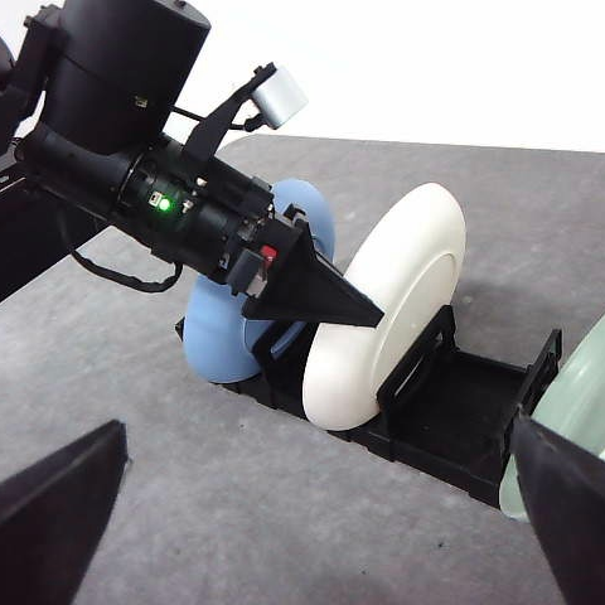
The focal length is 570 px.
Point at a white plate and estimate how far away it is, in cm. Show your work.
Pixel: (407, 264)
Edge pixels: (310, 419), (453, 199)
Apparent size = √((453 − 310)² + (419 − 199)²) = 262 px
Real size ≈ 18.2 cm
Distance = focal length × real size ÷ apparent size = 570 × 18.2 ÷ 262 = 39.6 cm
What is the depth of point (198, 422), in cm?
54.8
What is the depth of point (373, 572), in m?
0.391
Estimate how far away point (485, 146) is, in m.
0.795
